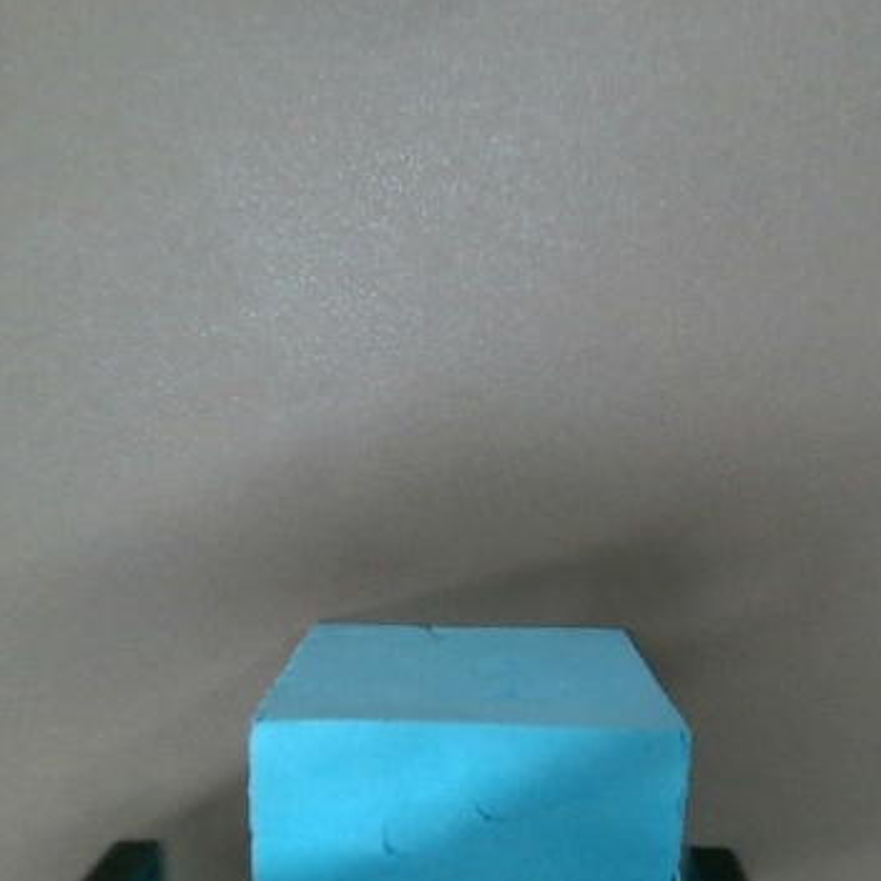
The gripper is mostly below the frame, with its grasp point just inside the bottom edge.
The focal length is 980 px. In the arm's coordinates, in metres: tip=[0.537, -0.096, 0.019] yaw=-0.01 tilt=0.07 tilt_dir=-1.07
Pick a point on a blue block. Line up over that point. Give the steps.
Blue block: pixel (470, 786)
Going straight down, the gripper lands at: (426, 875)
Gap right in the picture: about 0.008 m
Gap up in the picture: about 0.029 m
Picture right, in the arm's axes = (cos(yaw), sin(yaw)) = (cos(-0.01), sin(-0.01)) = (1.000, -0.010)
Picture up, in the arm's axes = (-sin(yaw), cos(yaw)) = (0.010, 1.000)
Move = gap right * picture right + gap up * picture up = 0.008 * (1.000, -0.010) + 0.029 * (0.010, 1.000) = (0.008, 0.029) m
New position = tip + move = (0.537, -0.096) + (0.008, 0.029) = (0.545, -0.067) m
Distance to move = sqrt(0.008^2 + 0.029^2) = 0.030 m
Lined up to begin with (within 0.02 m)? 0.030 >= 0.02, so no
